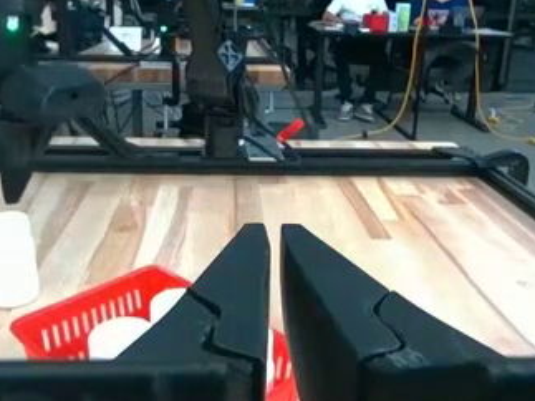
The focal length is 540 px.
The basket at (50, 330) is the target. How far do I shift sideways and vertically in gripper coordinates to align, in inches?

left by 4.9 inches, then down by 6.3 inches

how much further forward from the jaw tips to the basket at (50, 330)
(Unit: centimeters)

18.3 centimeters

